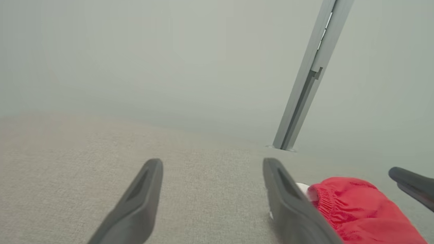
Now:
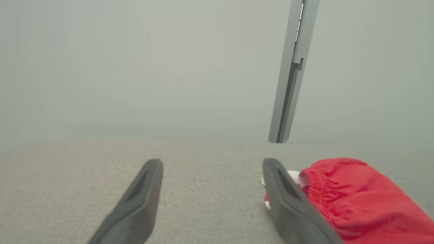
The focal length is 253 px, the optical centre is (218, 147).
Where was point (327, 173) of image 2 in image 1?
[338, 192]
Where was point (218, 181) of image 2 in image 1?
[222, 182]
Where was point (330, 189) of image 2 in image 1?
[339, 210]
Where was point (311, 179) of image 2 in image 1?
[321, 197]
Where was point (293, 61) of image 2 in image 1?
[312, 69]
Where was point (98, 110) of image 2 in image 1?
[106, 87]
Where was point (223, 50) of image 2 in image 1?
[242, 46]
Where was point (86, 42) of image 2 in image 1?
[104, 15]
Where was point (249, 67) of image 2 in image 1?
[266, 67]
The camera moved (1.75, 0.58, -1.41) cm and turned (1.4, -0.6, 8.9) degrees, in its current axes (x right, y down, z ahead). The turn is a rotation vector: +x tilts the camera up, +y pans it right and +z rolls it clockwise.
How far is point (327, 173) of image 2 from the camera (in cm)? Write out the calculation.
Same point in image 1: (338, 192)
Lens distortion: small
Corrected for the turn = (338, 192) rotated by (-1.4, 0.6, -8.9) degrees = (348, 179)
Shift in x = 348 - 327 = 21 px
Pixels from centre = 348 - 218 = 130 px
Depth = (focal length · move right - pixels from centre · move ahead) / shift = (253 · 1.75 - 130 · (-1.41)) / 21 = (442.75 - (-183.3)) / 21 = 626.05 / 21 = 29.8 cm
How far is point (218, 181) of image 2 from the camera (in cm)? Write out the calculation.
Same point in image 1: (222, 182)
Lens distortion: small
Corrected for the turn = (222, 182) rotated by (-1.4, 0.6, -8.9) degrees = (231, 187)
Shift in x = 231 - 218 = 13 px
Pixels from centre = 231 - 218 = 13 px
Depth = (focal length · move right - pixels from centre · move ahead) / shift = (253 · 1.75 - 13 · (-1.41)) / 13 = (442.75 - (-18.33)) / 13 = 461.08 / 13 = 35.5 cm
